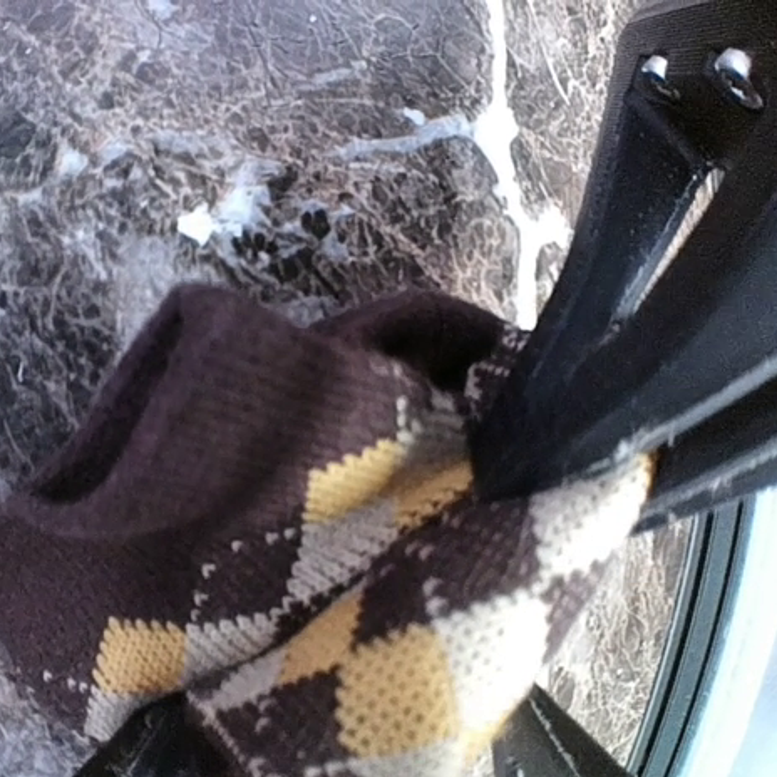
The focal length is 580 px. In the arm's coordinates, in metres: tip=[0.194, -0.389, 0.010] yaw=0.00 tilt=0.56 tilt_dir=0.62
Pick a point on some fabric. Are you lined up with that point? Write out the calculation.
Fabric: at (262, 536)
Spot straight below the gripper: (311, 670)
Offset right in the image ≈ -0.014 m
Offset up in the image ≈ 0.036 m
Image right, in the arm's axes = (cos(yaw), sin(yaw)) = (cos(0.00), sin(0.00)) = (1.000, 0.000)
Image up, in the arm's axes = (-sin(yaw), cos(yaw)) = (0.000, 1.000)
Move = offset right × image right + offset up × image up = -0.014 × (1.000, 0.000) + 0.036 × (0.000, 1.000) = (-0.014, 0.036) m
New position = tip + move = (0.194, -0.389) + (-0.014, 0.036) = (0.180, -0.353) m
Distance to move = √((-0.014)² + 0.036²) = 0.039 m
Lined up (within 0.02 m)? 0.039 ≥ 0.02, so no
